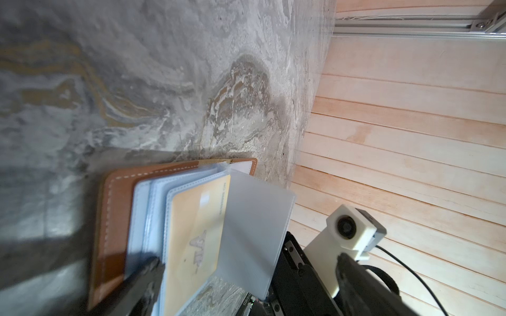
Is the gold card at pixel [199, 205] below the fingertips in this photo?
no
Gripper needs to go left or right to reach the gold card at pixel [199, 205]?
left
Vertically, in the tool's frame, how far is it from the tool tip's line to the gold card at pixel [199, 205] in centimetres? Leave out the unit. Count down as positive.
-1.1
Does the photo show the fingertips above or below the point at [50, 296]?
above
